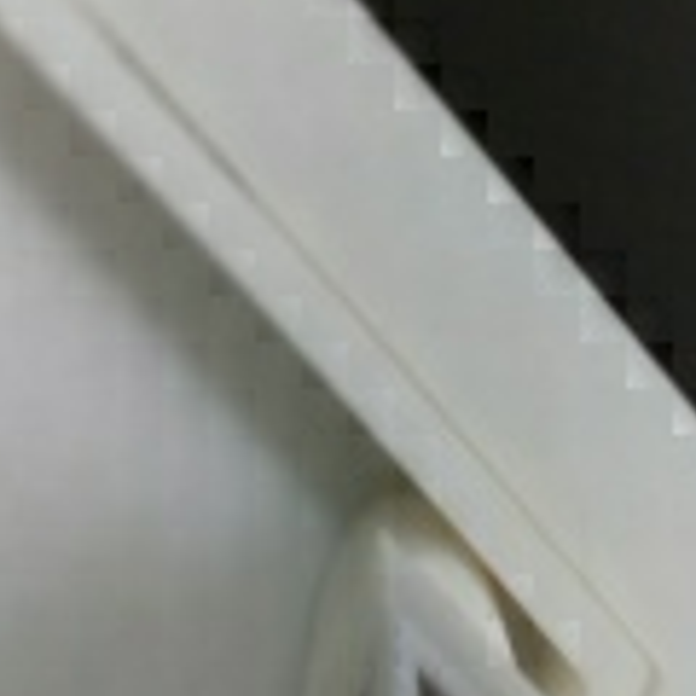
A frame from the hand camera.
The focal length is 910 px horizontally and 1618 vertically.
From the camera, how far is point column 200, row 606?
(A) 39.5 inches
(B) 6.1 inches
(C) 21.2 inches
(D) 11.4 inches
B
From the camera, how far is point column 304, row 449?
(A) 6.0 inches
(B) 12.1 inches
A
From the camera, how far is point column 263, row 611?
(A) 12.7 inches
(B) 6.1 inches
B
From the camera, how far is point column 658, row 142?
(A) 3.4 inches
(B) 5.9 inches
B
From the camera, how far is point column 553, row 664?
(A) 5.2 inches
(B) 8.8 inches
A
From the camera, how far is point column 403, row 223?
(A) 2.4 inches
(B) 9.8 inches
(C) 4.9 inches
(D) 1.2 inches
C
